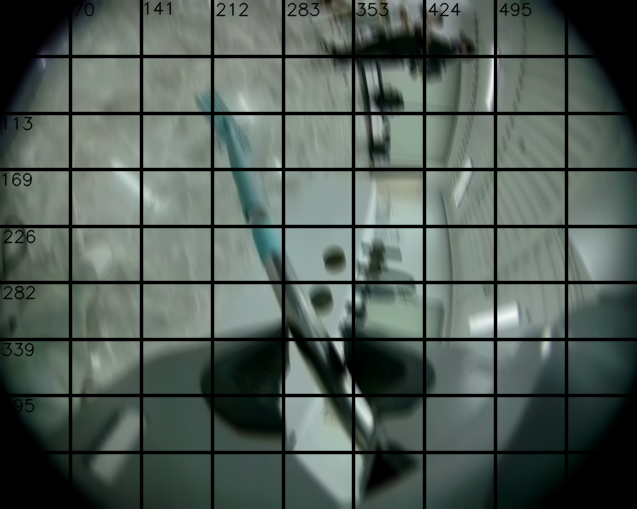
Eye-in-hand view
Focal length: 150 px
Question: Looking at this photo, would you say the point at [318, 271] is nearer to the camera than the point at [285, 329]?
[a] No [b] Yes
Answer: a

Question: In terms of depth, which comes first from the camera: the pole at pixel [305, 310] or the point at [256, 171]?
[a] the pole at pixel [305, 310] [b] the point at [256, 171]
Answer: a

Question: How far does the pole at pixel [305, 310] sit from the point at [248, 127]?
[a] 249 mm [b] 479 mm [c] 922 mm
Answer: c

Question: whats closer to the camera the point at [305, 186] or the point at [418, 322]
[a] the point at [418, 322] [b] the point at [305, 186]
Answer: b

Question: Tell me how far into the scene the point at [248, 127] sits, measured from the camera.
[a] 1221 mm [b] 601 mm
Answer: b

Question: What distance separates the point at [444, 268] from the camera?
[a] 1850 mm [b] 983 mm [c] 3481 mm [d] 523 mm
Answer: c

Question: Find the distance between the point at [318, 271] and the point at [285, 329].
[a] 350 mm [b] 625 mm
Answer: b

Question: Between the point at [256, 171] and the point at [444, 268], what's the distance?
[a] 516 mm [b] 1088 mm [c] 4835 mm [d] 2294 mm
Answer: c

